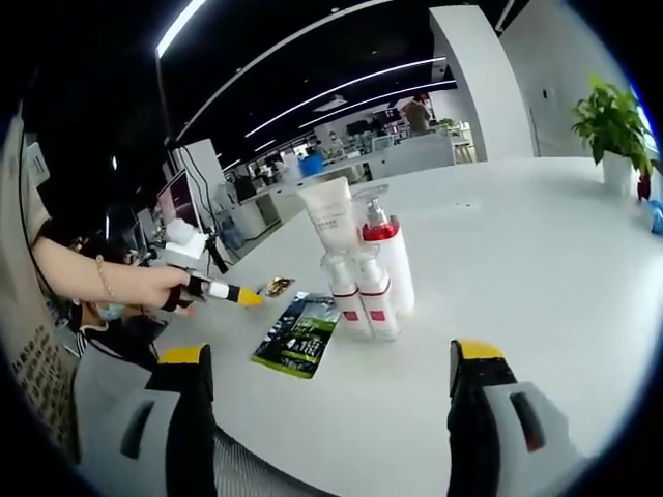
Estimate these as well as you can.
### Point (x=393, y=121) — depth, in m?
4.07 m

### I need to know: is point (x=432, y=311) over 0.46 m from the camera? Answer yes or no.
no

### I need to know which of point (x=391, y=128) and point (x=294, y=379) is farther from the camera.
point (x=391, y=128)

### Point (x=358, y=305): more than 0.1 m from the lens or not? Answer yes or no.
yes

### Pick the nearer of point (x=268, y=151) and point (x=304, y=167).
point (x=304, y=167)

### How much is the distance from point (x=432, y=311) to point (x=294, y=379), in m?
0.19 m

